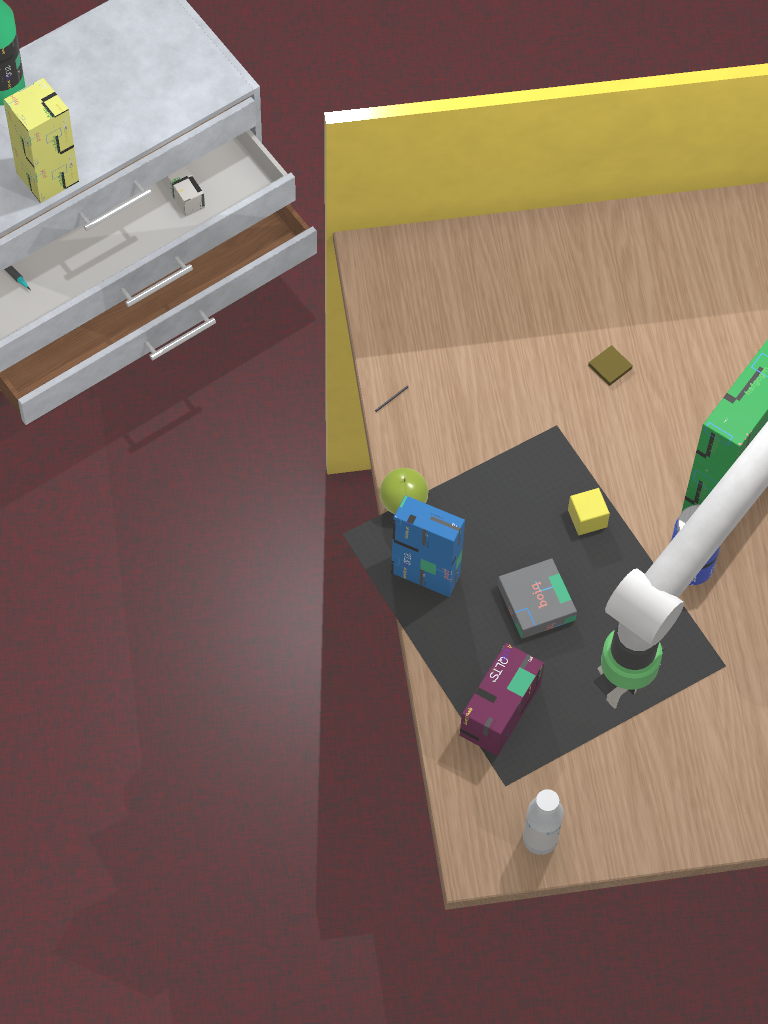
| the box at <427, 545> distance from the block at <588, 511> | 27 cm |
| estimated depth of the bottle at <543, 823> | 351 cm |
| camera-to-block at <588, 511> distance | 379 cm |
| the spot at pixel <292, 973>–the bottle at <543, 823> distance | 93 cm |
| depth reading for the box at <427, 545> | 367 cm |
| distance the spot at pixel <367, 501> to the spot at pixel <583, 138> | 99 cm |
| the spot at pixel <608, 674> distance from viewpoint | 324 cm |
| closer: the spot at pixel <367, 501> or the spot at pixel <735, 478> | the spot at pixel <735, 478> |
